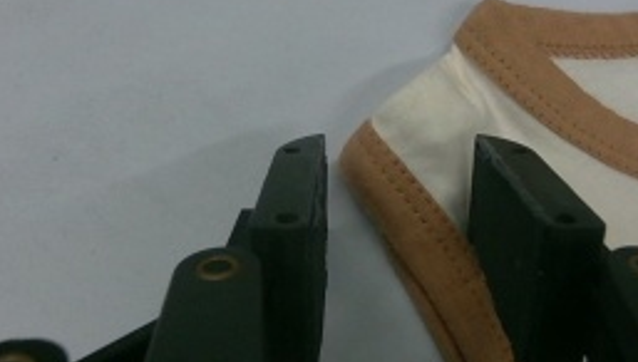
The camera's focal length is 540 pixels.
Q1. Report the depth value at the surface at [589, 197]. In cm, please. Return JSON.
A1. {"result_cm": 9.9}

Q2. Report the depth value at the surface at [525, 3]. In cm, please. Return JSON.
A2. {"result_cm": 12.9}

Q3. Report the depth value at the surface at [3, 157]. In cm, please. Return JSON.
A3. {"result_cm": 11.1}

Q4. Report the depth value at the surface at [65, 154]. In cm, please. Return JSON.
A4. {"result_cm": 10.6}

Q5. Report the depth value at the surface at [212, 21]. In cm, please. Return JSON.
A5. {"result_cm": 12.7}

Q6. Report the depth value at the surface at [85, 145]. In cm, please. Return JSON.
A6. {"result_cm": 10.6}

